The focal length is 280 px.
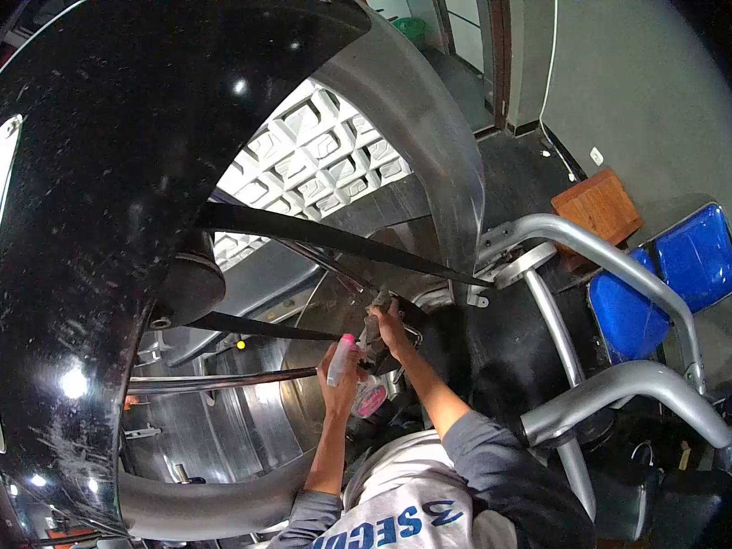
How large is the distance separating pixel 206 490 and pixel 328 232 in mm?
332

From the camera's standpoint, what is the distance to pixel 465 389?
1230 mm

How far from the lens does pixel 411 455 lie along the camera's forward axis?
1.383 feet

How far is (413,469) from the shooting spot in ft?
1.28

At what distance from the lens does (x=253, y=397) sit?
5.046 feet

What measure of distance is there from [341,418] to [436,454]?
0.19 m

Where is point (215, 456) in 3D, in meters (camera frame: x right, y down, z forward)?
(-1.092, 1.338, 1.529)

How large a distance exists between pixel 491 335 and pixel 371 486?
101.7cm

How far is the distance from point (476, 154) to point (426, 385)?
370 millimetres

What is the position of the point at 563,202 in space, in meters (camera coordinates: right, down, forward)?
(0.823, -0.305, 0.929)

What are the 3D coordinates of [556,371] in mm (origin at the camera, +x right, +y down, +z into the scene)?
(915, 441, 1047)

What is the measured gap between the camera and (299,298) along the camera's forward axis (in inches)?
56.28

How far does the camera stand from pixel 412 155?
27.9cm

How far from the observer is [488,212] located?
1422 millimetres

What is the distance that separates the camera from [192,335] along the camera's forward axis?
3.621 feet

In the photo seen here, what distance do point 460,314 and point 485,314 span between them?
4.98 inches

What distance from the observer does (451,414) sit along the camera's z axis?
406mm
